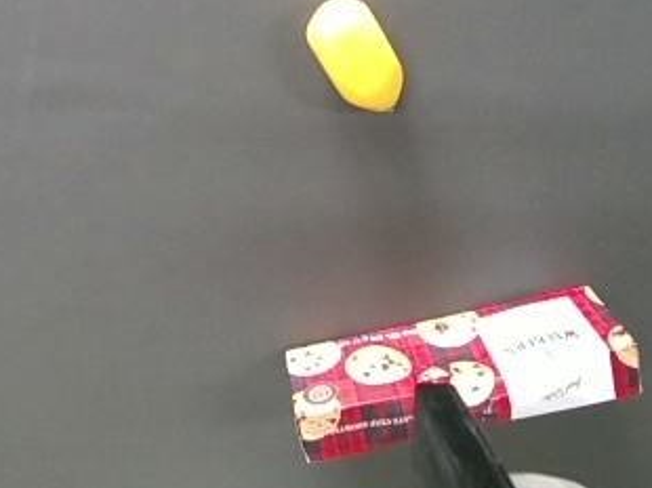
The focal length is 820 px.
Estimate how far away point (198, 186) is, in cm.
60.3
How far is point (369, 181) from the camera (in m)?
0.600
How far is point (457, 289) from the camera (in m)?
0.616
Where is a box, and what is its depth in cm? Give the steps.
Position in the image: (539, 356)
Opposite edges: (293, 406), (629, 336)
Apparent span = sqrt((629 - 293)^2 + (406 - 336)^2) = 343 px
Physical span ≈ 24.4 cm
Distance = focal length * physical span / apparent span = 820 * 24.4 / 343 = 58.3 cm
